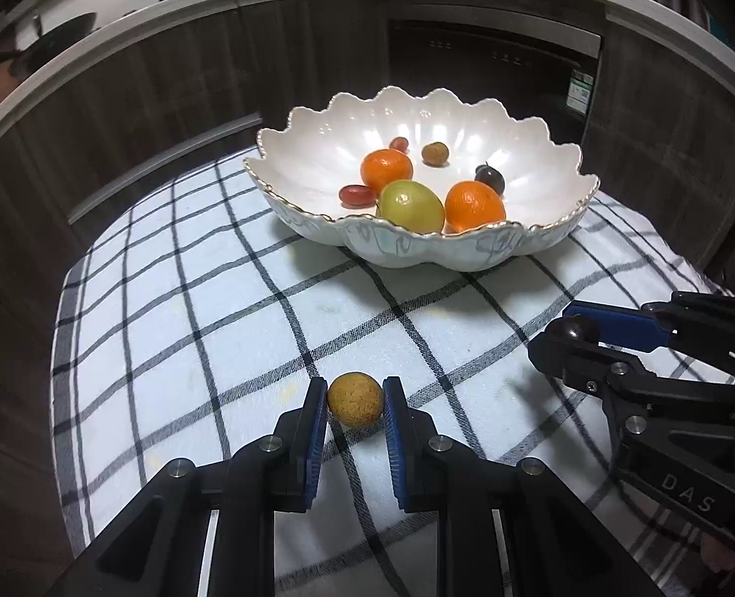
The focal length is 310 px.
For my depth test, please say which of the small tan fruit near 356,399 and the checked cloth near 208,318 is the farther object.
The checked cloth.
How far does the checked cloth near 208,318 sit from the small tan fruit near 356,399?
13.5 centimetres.
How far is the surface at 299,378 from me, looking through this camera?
16.3 centimetres.
